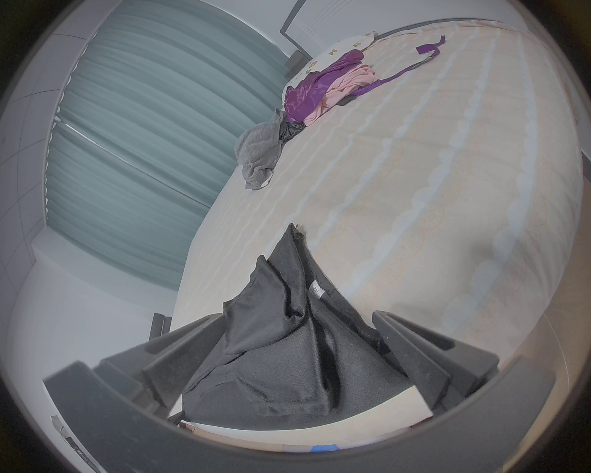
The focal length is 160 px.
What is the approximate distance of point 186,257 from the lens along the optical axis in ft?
6.11

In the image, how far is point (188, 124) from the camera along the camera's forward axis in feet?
3.53

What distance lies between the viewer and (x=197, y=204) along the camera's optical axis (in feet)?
5.06

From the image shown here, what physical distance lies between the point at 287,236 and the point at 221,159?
1547 mm

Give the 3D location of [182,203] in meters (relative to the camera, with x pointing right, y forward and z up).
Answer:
(-1.203, 1.473, 0.361)

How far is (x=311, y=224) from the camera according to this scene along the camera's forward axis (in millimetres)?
215

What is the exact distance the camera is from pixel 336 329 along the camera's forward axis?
118 mm

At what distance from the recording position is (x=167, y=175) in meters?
1.26

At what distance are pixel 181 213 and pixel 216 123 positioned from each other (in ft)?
3.33

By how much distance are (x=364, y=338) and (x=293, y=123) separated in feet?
1.79

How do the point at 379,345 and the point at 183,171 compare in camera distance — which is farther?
the point at 183,171

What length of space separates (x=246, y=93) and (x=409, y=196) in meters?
1.65

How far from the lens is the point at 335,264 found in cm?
16.1

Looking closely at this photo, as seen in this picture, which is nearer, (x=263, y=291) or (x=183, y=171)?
(x=263, y=291)

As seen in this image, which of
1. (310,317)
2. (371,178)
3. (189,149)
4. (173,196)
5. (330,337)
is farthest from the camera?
(173,196)

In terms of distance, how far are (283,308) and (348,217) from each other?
122mm

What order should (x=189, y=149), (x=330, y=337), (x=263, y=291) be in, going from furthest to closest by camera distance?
(x=189, y=149)
(x=263, y=291)
(x=330, y=337)

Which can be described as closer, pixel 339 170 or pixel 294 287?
pixel 294 287

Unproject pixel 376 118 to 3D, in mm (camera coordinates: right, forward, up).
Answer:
(131, 203, 190)

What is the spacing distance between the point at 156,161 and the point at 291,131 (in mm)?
1552

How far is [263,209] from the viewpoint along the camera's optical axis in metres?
0.36

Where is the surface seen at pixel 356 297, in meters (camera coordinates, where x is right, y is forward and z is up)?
(0.054, 0.129, -0.053)

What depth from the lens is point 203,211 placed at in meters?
1.61
